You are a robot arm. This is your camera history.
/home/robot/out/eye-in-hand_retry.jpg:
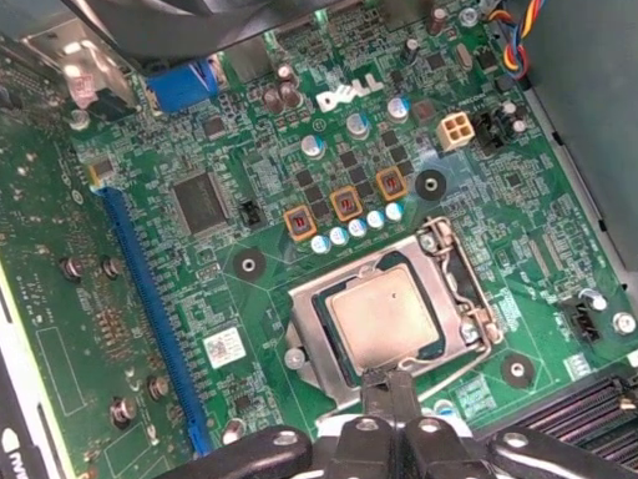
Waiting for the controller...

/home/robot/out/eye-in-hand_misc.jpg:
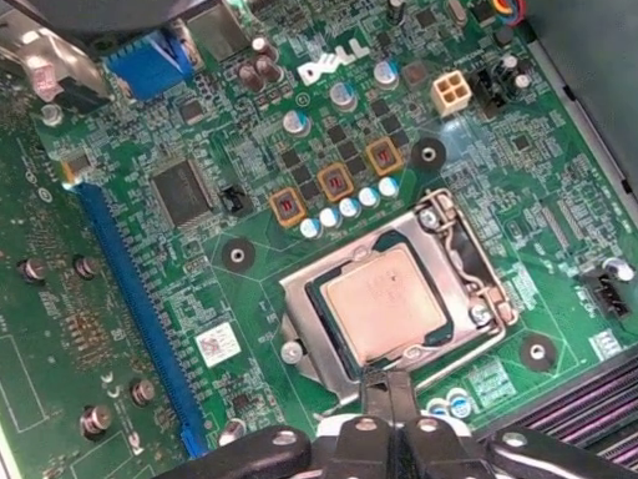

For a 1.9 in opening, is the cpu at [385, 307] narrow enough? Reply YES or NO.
YES

